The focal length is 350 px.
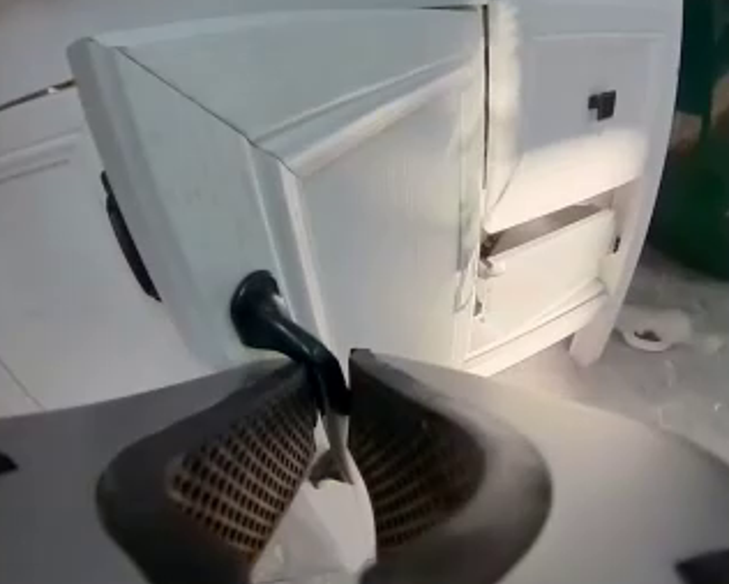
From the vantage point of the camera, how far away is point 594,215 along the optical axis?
1.454ft

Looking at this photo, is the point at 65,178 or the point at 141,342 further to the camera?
the point at 141,342

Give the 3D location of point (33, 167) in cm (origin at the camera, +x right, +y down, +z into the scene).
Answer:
(-23.9, -7.1, 17.9)

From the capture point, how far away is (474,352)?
517 mm

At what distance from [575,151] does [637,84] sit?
0.122m

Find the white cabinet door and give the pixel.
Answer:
[363,190]

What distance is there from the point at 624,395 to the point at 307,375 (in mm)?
794

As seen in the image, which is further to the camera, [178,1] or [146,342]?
[146,342]

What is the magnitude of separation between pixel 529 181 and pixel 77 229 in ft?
1.319

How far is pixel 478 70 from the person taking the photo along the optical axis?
232 millimetres

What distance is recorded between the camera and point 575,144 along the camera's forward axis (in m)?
0.306

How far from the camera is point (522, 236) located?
423mm

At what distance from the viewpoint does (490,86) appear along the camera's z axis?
0.794 ft

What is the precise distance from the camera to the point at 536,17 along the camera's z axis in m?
0.213

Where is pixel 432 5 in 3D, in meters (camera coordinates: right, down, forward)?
(0.053, -0.197, 0.189)

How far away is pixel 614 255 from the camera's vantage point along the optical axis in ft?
1.664

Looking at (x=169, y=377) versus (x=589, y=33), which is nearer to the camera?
(x=589, y=33)

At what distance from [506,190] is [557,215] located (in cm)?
16.7
